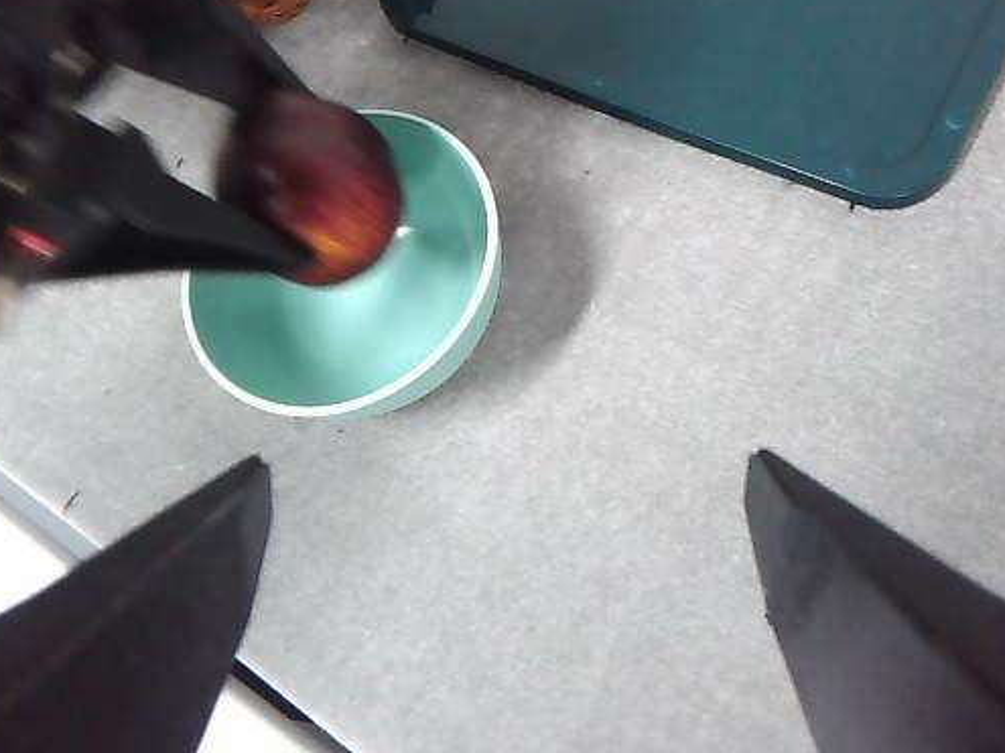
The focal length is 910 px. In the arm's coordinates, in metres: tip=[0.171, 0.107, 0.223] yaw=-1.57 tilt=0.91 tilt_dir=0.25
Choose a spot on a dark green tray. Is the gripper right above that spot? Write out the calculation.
Dark green tray: pixel (796, 1)
Spot straight below the gripper: (692, 648)
Gap right in the image ≈ 0.065 m
Gap up in the image ≈ 0.248 m
Image right, in the arm's axes = (cos(yaw), sin(yaw)) = (cos(-1.57), sin(-1.57)) = (0.001, -1.000)
Image up, in the arm's axes = (-sin(yaw), cos(yaw)) = (1.000, 0.001)
Move = gap right × image right + gap up × image up = 0.065 × (0.001, -1.000) + 0.248 × (1.000, 0.001) = (0.248, -0.065) m
Target = tip + move = (0.171, 0.107) + (0.248, -0.065) = (0.419, 0.042) m
Length of the move = √(0.248² + (-0.065)²) = 0.256 m
Lined up (within 0.02 m)? 0.256 ≥ 0.02, so no
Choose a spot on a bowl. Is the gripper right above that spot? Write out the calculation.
Bowl: pixel (362, 346)
Spot straight below the gripper: (692, 648)
Gap right in the image ≈ -0.120 m
Gap up in the image ≈ 0.112 m
Image right, in the arm's axes = (cos(yaw), sin(yaw)) = (cos(-1.57), sin(-1.57)) = (0.001, -1.000)
Image up, in the arm's axes = (-sin(yaw), cos(yaw)) = (1.000, 0.001)
Move = gap right × image right + gap up × image up = -0.120 × (0.001, -1.000) + 0.112 × (1.000, 0.001) = (0.112, 0.120) m
Target = tip + move = (0.171, 0.107) + (0.112, 0.120) = (0.283, 0.227) m
Length of the move = √(0.112² + 0.120²) = 0.164 m
Lined up (within 0.02 m)? 0.164 ≥ 0.02, so no
